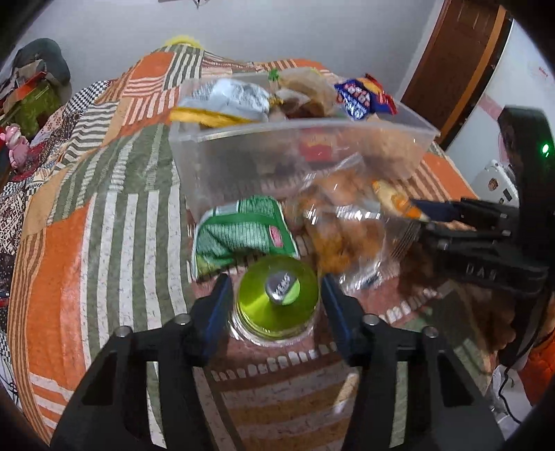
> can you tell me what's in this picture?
a black gripper is reaching over a striped cloth towards a round green item, with some snack packets and a pale bin holding more packets behind it.
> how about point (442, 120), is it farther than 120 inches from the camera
No
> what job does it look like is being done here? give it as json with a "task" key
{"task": "picking up items from the striped cloth, probably to put them in the bin"}
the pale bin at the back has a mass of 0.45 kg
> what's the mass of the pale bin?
the pale bin has a mass of 0.45 kg.
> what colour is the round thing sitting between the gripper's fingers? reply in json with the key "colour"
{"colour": "green"}
